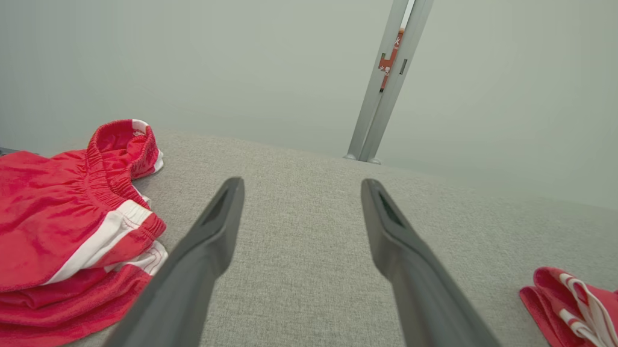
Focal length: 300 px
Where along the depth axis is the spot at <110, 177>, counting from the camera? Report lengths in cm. 25.9cm
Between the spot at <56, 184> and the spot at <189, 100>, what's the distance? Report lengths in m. 0.519m
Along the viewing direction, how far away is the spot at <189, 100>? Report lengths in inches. 27.8in
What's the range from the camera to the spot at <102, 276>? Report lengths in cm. 18.8cm
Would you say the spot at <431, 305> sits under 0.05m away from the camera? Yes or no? no
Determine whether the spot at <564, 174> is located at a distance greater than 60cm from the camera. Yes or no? yes
